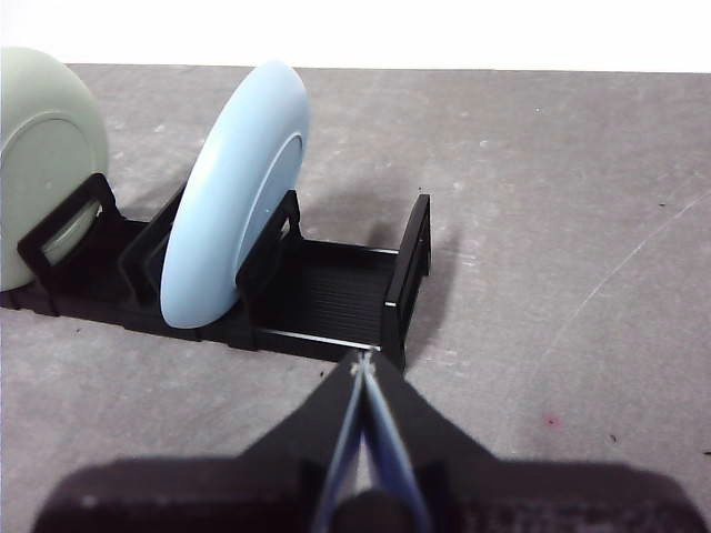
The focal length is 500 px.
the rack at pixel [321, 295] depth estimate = 419 millimeters
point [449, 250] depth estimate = 451 millimeters
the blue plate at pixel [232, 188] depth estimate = 275 millimeters
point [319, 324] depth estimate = 396 millimeters
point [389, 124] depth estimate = 622 millimeters
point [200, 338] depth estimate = 399 millimeters
